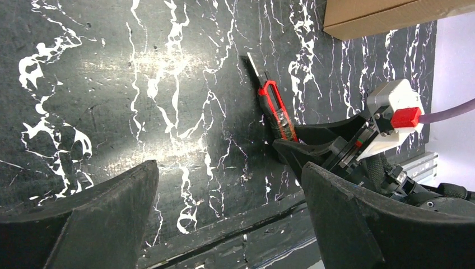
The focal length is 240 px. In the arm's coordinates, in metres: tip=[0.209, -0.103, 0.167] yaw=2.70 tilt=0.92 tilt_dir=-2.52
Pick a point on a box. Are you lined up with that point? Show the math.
Box: at (357, 18)
Going straight down, the gripper lands at: (158, 140)
Error right in the picture ≈ 0.275 m
Error up in the picture ≈ 0.170 m
Picture right, in the arm's axes = (cos(yaw), sin(yaw)) = (cos(2.70), sin(2.70)) = (-0.904, 0.427)
Picture up, in the arm's axes = (-sin(yaw), cos(yaw)) = (-0.427, -0.904)
Move = error right · picture right + error up · picture up = 0.275 · (-0.904, 0.427) + 0.170 · (-0.427, -0.904) = (-0.321, -0.036) m
New position = tip + move = (0.209, -0.103) + (-0.321, -0.036) = (-0.112, -0.139) m
Length of the move = √((-0.321)² + (-0.036)²) = 0.323 m
Lined up (within 0.02 m)? 0.323 ≥ 0.02, so no
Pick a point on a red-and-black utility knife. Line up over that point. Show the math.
Red-and-black utility knife: at (271, 103)
Going straight down, the gripper lands at: (158, 140)
Error right in the picture ≈ 0.154 m
Error up in the picture ≈ 0.044 m
Picture right, in the arm's axes = (cos(yaw), sin(yaw)) = (cos(2.70), sin(2.70)) = (-0.904, 0.427)
Picture up, in the arm's axes = (-sin(yaw), cos(yaw)) = (-0.427, -0.904)
Move = error right · picture right + error up · picture up = 0.154 · (-0.904, 0.427) + 0.044 · (-0.427, -0.904) = (-0.158, 0.026) m
New position = tip + move = (0.209, -0.103) + (-0.158, 0.026) = (0.051, -0.077) m
Length of the move = √((-0.158)² + 0.026²) = 0.160 m
Lined up before moving (within 0.02 m)? 0.160 ≥ 0.02, so no
